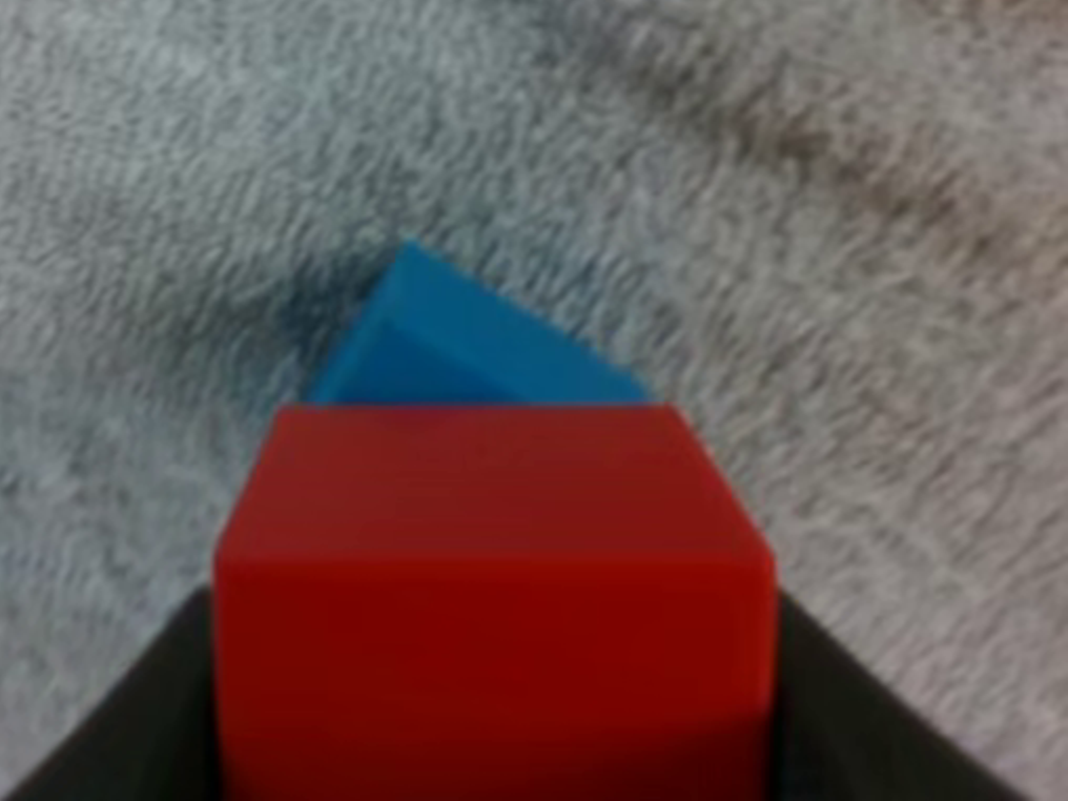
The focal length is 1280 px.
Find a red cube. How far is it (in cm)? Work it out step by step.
Position in the image: (476, 602)
Edge pixels: (215, 603), (774, 603)
Span in pixels = 774 - 215 = 559 px
Real span ≈ 3.9 cm
Distance = focal length * real span / span in pixels = 1280 * 3.9 / 559 = 8.9 cm
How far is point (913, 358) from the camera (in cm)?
17.4
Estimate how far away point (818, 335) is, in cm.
17.3
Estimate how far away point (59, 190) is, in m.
0.169
